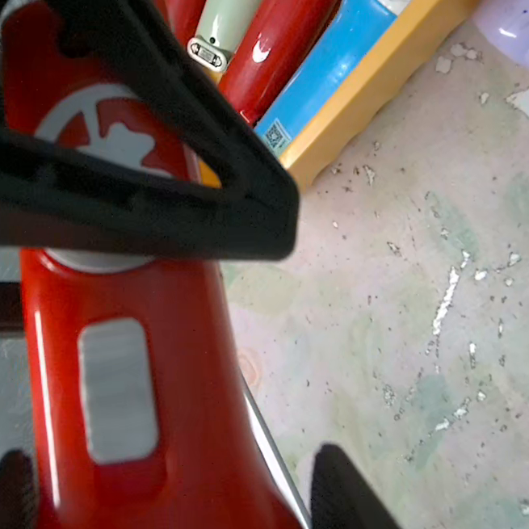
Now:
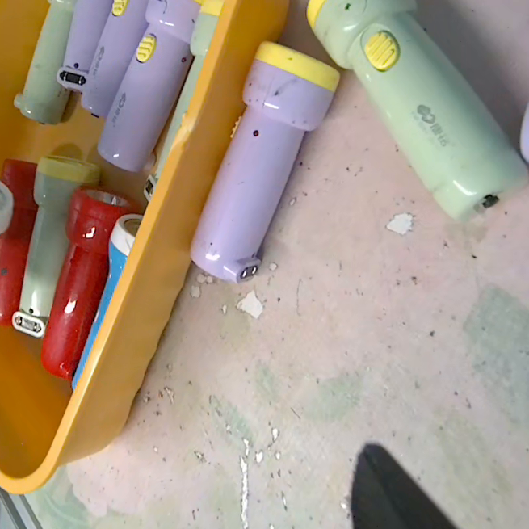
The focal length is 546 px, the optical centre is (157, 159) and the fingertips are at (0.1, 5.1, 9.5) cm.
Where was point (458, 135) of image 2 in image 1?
out of view
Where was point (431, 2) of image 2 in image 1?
out of view
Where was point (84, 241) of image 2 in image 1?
out of view
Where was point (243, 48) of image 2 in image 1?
out of view
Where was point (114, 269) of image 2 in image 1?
[345, 14]
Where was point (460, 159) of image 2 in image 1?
out of view
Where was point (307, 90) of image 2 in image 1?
out of view
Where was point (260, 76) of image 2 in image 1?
out of view
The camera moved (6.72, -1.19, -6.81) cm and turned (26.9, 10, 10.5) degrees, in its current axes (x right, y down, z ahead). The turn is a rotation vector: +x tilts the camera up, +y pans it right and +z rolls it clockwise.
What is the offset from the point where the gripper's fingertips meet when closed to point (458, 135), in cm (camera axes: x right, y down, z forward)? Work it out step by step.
In image 1: out of view, so can't triangulate
Depth ≈ 22.4 cm
Right of the camera = (x - centre x) · depth / focal length = (458 - 157) · 22.4 / 546 = 12.3 cm
Down from the camera = (y - centre y) · depth / focal length = (135 - 159) · 22.4 / 546 = -1.0 cm
From the fingertips = (right, down, depth) - fingertips = (12.3, -1.0, 22.4) - (0.1, 5.1, 9.5) = (12.2, -6.1, 12.9) cm
Between the fingers? no
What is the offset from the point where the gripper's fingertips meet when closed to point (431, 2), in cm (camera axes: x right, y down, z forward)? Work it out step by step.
In image 1: out of view, so can't triangulate
Depth ≈ 27.7 cm
Right of the camera ≈ 13.9 cm
Down from the camera ≈ -7.4 cm
From the fingertips = (right, down, depth) - fingertips = (13.9, -7.4, 27.7) - (0.1, 5.1, 9.5) = (13.8, -12.5, 18.2) cm
Between the fingers? no
